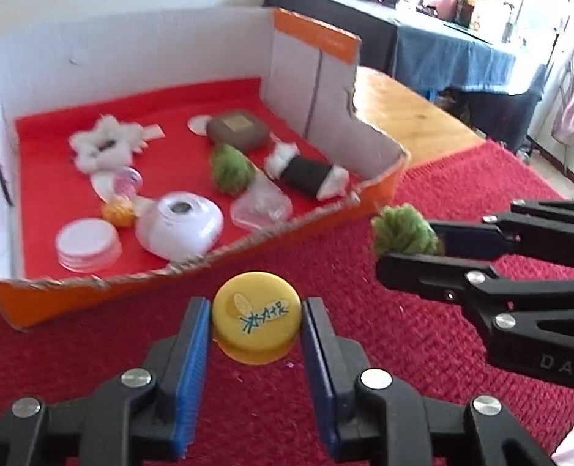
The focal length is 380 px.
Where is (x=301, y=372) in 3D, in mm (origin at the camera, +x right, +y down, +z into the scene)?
(9, 73, 188)

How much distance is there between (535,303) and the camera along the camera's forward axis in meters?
0.123

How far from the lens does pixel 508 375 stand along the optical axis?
0.200 meters

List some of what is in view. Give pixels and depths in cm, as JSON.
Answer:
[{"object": "white lid", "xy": [88, 246], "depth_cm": 19.6}, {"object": "black-and-white roll", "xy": [307, 175], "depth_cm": 27.5}, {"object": "white fluffy scrunchie", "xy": [105, 148], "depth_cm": 28.4}, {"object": "orange cardboard box", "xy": [142, 283], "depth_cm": 17.6}, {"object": "yellow bottle cap", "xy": [256, 323], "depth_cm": 11.5}, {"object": "brown case", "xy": [238, 129], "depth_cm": 31.7}]

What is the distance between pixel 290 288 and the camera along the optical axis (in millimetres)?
123

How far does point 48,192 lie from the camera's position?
0.803 feet

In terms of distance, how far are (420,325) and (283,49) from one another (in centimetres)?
28.5

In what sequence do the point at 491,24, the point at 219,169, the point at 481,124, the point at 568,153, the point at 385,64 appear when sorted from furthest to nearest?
the point at 568,153, the point at 481,124, the point at 491,24, the point at 385,64, the point at 219,169

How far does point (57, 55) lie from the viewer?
253mm

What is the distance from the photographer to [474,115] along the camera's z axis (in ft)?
5.352

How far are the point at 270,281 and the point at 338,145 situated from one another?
9.00 inches

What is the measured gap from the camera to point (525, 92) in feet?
4.708

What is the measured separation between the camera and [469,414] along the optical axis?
0.231ft

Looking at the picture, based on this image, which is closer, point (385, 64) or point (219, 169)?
point (219, 169)

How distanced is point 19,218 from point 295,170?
21.0cm

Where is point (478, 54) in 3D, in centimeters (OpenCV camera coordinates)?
(68.5, -60.9, 108.5)

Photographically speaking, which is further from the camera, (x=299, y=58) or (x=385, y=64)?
(x=385, y=64)

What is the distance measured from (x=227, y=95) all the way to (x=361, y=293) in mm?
256
